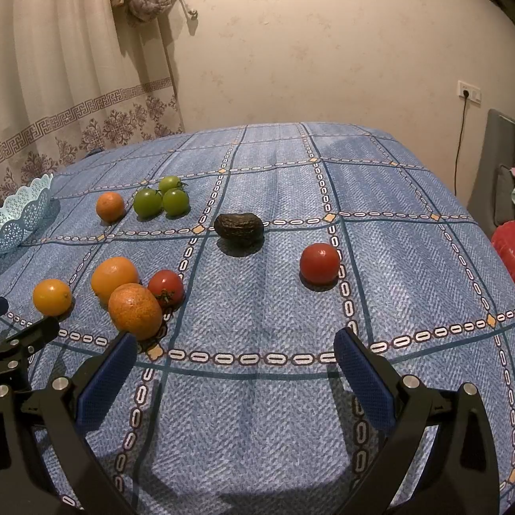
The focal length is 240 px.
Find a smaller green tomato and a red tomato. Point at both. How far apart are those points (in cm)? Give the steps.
Smaller green tomato: pixel (176, 199), depth ~ 24.9 cm
Red tomato: pixel (319, 262), depth ~ 15.4 cm
Offset across the image ~ 13.5 cm
Depth offset = 24.9 - 15.4 = 9.5 cm
Distance = sqrt(offset across the image**2 + depth offset**2) = sqrt(13.5**2 + 9.5**2) = 16.5 cm
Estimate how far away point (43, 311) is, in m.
0.17
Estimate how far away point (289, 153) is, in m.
0.33
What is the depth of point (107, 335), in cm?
16.0
